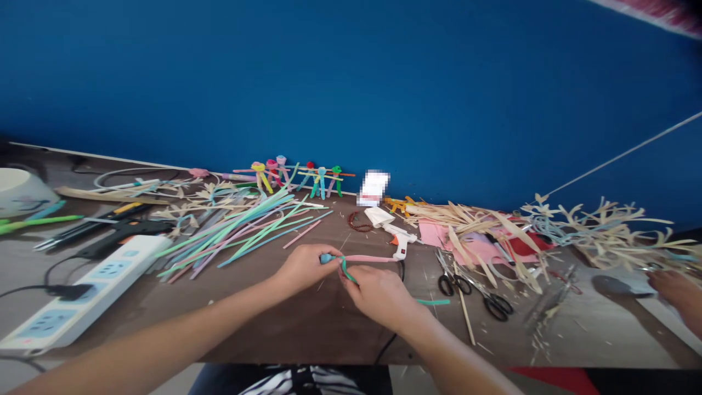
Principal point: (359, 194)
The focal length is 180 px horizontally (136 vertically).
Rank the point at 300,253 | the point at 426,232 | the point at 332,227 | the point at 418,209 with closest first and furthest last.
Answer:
the point at 300,253 → the point at 332,227 → the point at 426,232 → the point at 418,209

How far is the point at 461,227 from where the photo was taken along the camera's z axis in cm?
55.7

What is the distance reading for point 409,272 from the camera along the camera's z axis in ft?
1.396

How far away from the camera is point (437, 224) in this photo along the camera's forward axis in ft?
1.879

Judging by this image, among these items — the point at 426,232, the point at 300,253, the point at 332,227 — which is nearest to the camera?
the point at 300,253

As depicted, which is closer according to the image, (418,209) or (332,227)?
(332,227)

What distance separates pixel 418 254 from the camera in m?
0.470

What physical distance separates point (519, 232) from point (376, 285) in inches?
20.77

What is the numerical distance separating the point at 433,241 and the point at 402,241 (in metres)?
0.108

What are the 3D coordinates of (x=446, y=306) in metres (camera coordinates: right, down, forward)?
(0.186, 0.318, 0.380)

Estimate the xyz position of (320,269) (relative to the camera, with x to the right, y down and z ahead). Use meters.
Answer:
(-0.058, 0.148, 0.266)

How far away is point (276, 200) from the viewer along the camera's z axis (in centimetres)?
49.0

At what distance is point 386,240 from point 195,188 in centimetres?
55.1

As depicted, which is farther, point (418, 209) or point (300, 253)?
point (418, 209)

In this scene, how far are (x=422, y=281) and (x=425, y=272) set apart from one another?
0.032 metres

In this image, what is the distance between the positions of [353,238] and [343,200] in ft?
0.558

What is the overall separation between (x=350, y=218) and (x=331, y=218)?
5.6 cm

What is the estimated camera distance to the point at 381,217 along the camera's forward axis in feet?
1.684

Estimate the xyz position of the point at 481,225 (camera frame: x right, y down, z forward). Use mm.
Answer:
(388, 130, 565)

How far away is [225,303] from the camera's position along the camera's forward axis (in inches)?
8.63

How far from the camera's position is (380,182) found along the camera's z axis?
52.5cm

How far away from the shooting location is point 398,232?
1.595 feet
